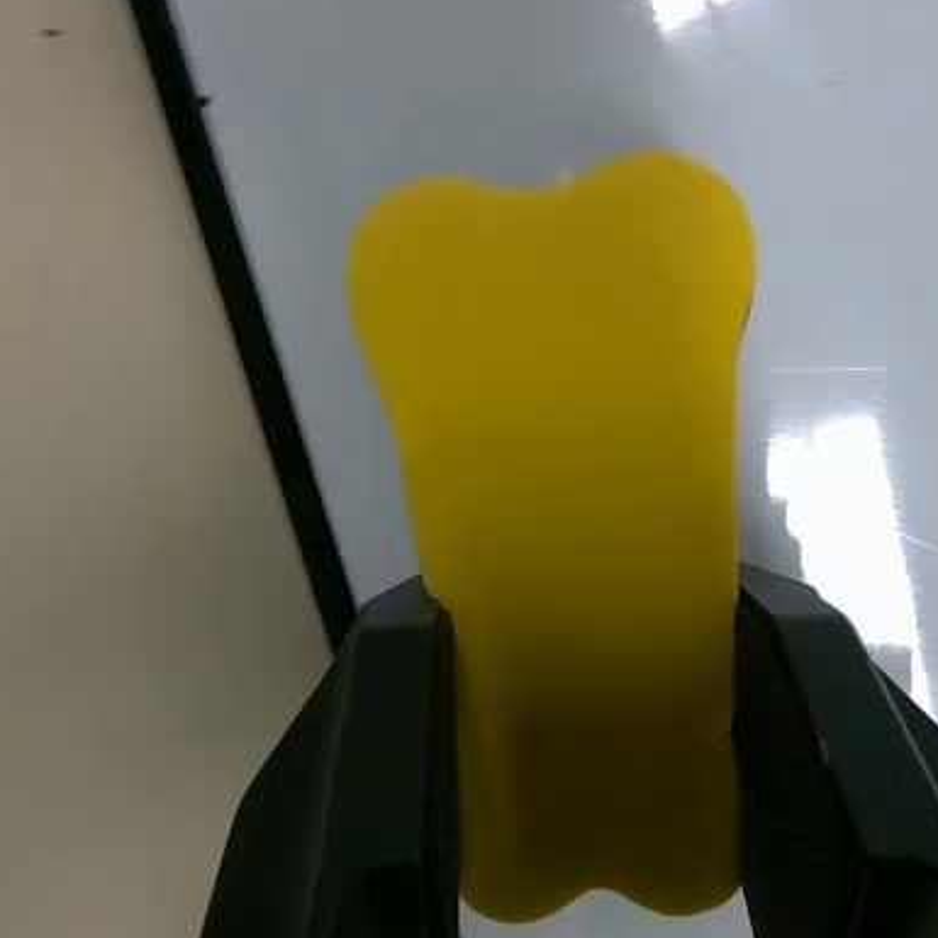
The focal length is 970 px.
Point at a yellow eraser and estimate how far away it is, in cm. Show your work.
Pixel: (554, 327)
Edges: (548, 187), (579, 893)
Size in pixels = sqrt((579 - 548)^2 + (893 - 187)^2) = 707 px
True size ≈ 5.9 cm
Distance from the camera = focal length * true size / size in pixels = 970 * 5.9 / 707 = 8.1 cm
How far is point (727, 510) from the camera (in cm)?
7.8
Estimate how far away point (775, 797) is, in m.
0.072
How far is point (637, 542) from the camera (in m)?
0.078
